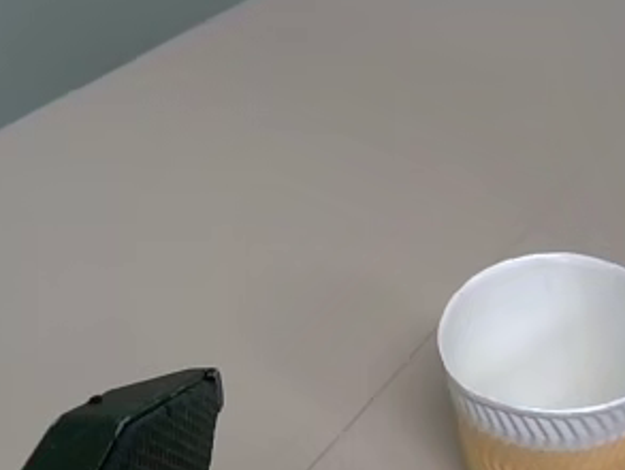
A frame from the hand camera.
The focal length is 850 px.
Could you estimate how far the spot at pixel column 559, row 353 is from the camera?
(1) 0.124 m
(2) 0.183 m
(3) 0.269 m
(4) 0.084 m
(3)
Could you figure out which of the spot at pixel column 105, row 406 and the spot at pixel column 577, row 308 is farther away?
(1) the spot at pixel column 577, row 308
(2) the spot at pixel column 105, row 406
(1)
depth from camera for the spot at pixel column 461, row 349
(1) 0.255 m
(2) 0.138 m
(1)
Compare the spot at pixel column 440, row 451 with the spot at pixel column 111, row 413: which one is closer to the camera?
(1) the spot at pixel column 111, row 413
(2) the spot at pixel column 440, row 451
(1)
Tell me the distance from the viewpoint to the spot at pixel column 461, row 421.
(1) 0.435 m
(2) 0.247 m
(2)
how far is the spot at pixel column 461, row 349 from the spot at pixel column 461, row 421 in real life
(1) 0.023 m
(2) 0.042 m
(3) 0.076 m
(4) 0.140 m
(1)
